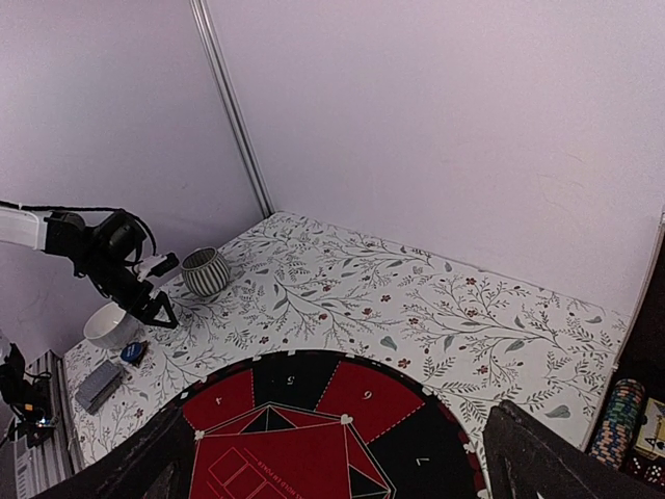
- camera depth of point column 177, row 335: 25 in
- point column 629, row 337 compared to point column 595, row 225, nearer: point column 629, row 337
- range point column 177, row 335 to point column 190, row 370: 4 in
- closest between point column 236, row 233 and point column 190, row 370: point column 190, row 370
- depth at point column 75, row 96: 24 in
